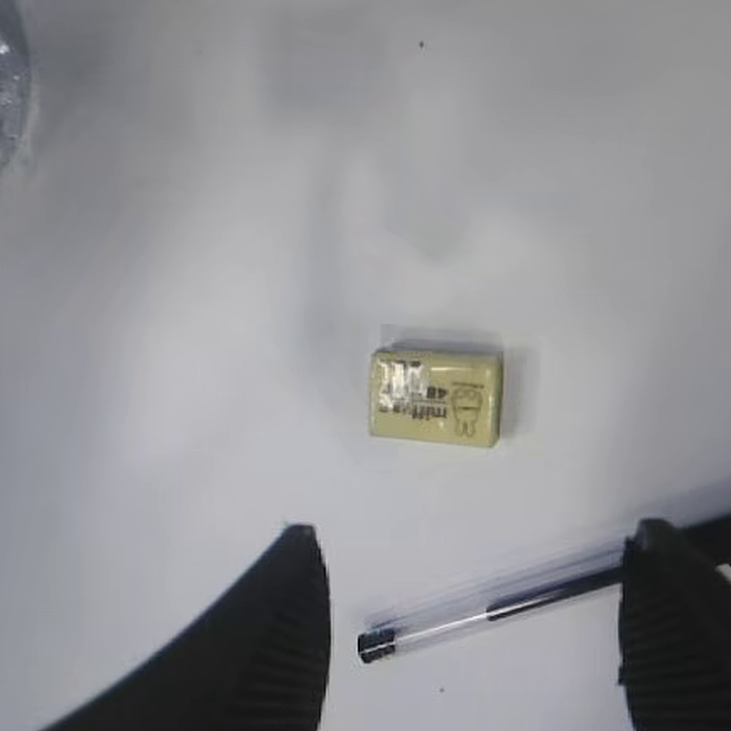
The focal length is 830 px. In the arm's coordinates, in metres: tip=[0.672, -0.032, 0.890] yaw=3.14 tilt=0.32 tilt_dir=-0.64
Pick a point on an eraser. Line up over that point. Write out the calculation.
Eraser: pixel (439, 392)
Spot straight below the gripper: (559, 384)
Offset right in the picture ≈ -0.028 m
Offset up in the picture ≈ 0.000 m
Picture right, in the arm's axes = (cos(yaw), sin(yaw)) = (cos(3.14), sin(3.14)) = (-1.000, 0.002)
Picture up, in the arm's axes = (-sin(yaw), cos(yaw)) = (-0.002, -1.000)
Move = offset right × picture right + offset up × picture up = -0.028 × (-1.000, 0.002) + 0.000 × (-0.002, -1.000) = (0.028, 0.000) m
New position = tip + move = (0.672, -0.032) + (0.028, 0.000) = (0.700, -0.032) m
Length of the move = √(0.028² + 0.000²) = 0.028 m
Lined up before moving (within 0.02 m)? 0.028 ≥ 0.02, so no
